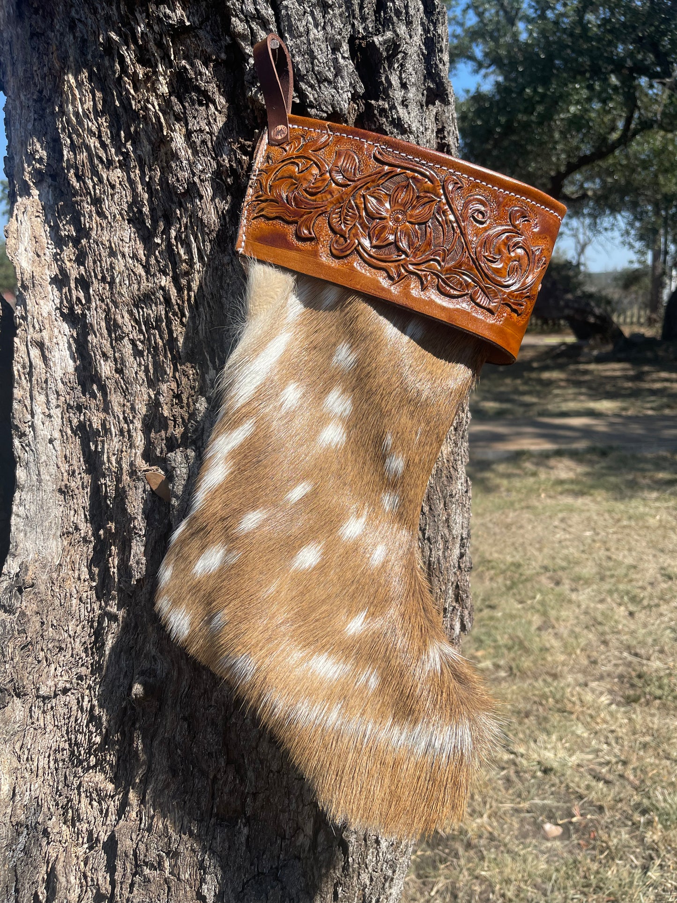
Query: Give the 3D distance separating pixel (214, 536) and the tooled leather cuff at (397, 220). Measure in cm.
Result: 23.2
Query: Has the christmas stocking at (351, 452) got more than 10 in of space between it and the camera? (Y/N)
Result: Y.
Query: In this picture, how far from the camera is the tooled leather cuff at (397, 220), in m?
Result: 0.543
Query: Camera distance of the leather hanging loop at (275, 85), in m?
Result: 0.540
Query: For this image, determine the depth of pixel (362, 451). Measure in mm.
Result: 552
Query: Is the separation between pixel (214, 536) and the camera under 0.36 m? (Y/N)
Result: N.
